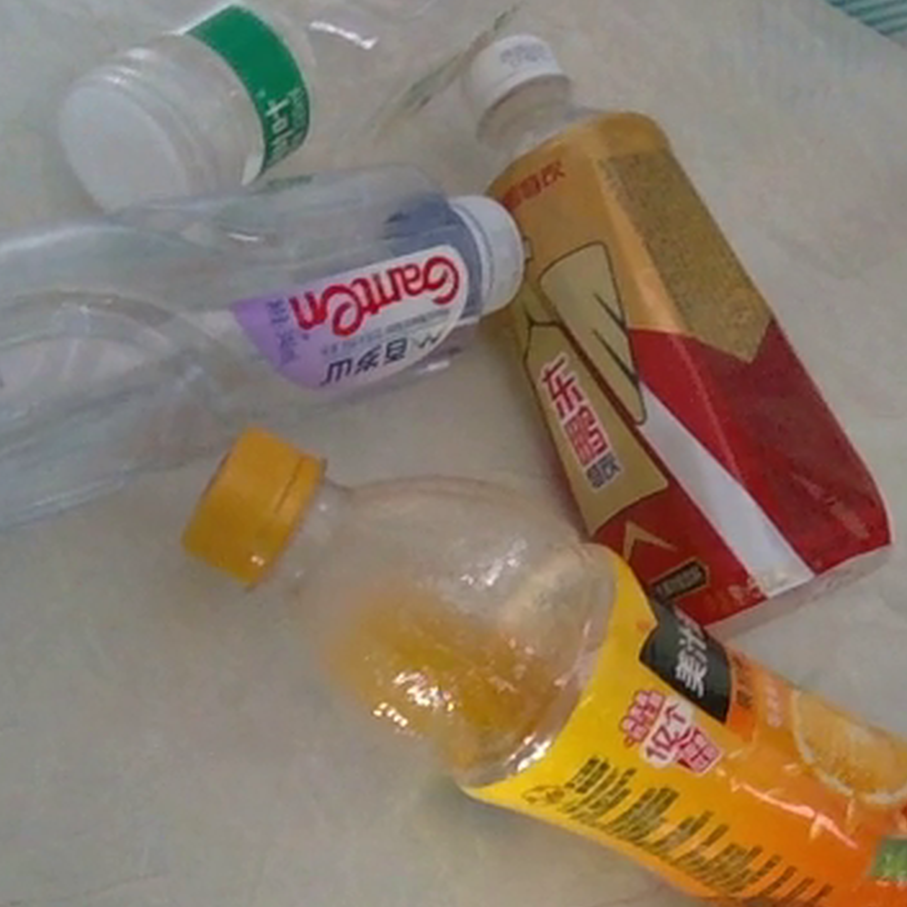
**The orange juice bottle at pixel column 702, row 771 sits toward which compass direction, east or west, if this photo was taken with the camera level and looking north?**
east

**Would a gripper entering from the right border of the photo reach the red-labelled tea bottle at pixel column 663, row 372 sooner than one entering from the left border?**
yes

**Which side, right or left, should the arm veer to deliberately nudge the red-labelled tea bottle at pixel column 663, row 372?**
right

